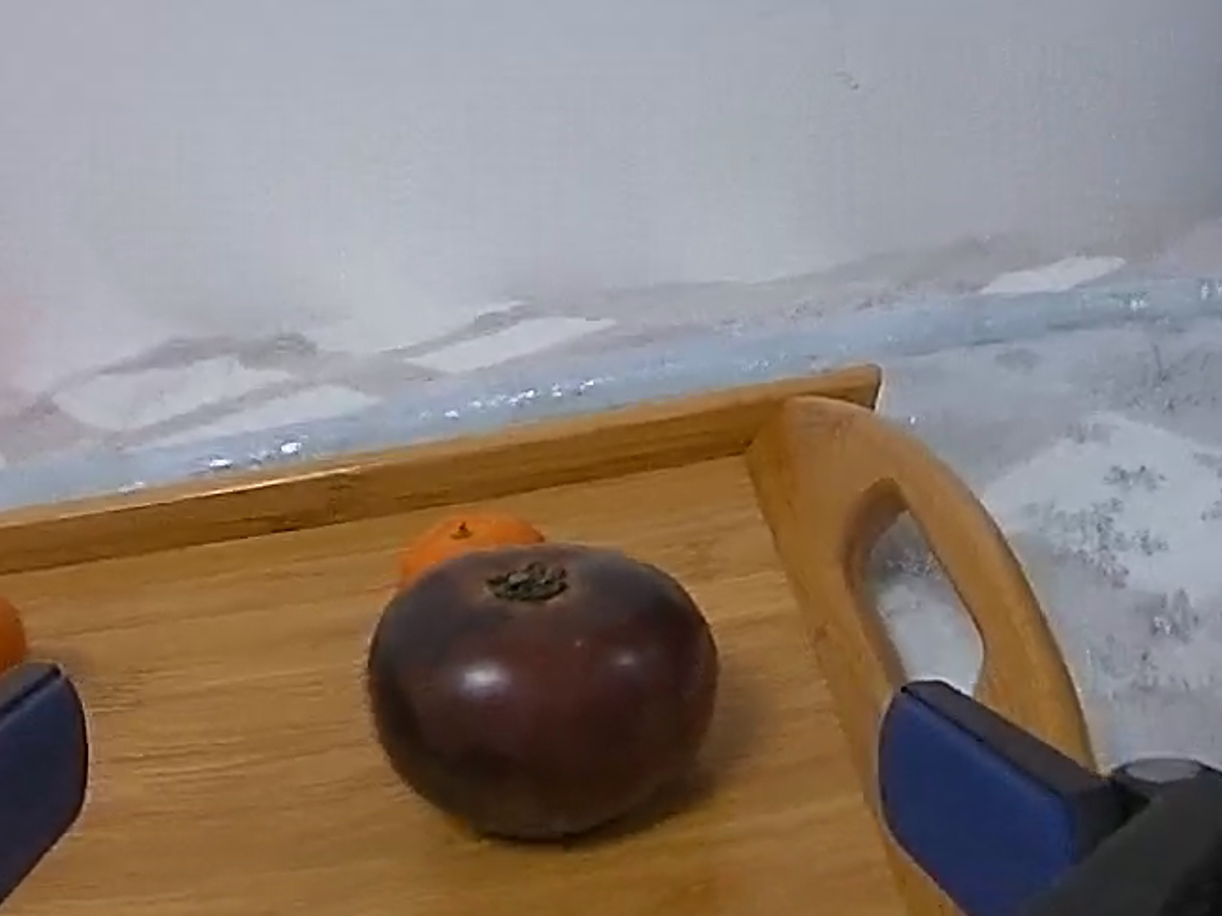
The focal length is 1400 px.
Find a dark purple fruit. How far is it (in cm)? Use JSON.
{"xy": [543, 697], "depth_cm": 23.7}
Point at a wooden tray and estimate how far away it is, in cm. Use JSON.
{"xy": [956, 524], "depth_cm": 27.1}
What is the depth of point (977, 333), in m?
0.48
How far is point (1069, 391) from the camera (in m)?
0.42
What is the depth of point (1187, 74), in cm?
65.2
